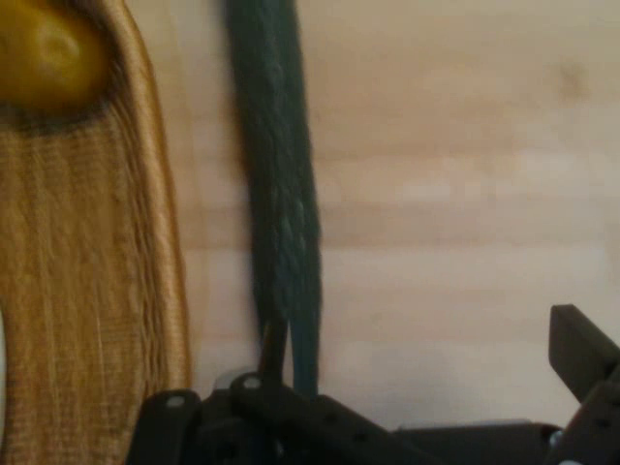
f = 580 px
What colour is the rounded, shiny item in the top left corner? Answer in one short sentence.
It is a golden yellow-orange.
Depth reading at the spot at pixel (343,173)? Give it in centimeters.
31.7 centimeters
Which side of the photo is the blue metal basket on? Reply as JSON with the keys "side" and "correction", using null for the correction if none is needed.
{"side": "left", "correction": "The basket is brown and woven, not blue metal."}
How much distance lies between the basket wall seen at (87,291) and the spot at pixel (192,191), point to point? Give it in centimeters.
7.7 centimeters
What distance separates the cucumber seen at (280,194) from the spot at pixel (15,296)? Give it in centimeters.
15.4 centimeters
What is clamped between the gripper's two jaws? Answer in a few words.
Nothing, the jaws are apart
